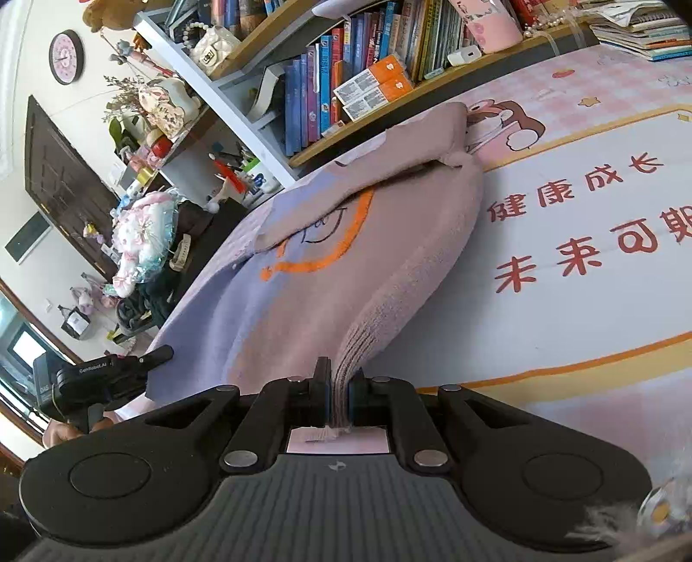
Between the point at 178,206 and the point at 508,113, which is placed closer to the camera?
the point at 508,113

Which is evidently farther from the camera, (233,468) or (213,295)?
(213,295)

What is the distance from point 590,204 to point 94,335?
2923 mm

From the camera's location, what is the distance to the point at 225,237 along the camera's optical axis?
79.4 centimetres

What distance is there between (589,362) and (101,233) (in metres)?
2.386

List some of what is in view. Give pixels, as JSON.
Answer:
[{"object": "sweater", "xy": [368, 242]}]

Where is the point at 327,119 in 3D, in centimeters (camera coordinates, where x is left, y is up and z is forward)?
(1.7, 37.9, 65.4)

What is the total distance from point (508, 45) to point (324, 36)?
0.361m

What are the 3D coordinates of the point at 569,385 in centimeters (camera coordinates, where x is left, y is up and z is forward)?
(-9.0, -3.7, 9.7)

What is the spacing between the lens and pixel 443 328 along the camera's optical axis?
0.162 metres

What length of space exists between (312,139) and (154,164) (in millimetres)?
560

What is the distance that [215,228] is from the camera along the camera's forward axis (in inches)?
30.95

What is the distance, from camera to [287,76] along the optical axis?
60.8 centimetres

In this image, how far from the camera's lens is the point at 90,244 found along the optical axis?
193.2 centimetres

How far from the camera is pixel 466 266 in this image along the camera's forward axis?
0.178m

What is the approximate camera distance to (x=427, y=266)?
0.155 meters

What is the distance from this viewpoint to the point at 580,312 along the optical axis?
0.366ft

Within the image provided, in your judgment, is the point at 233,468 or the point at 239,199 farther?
the point at 239,199
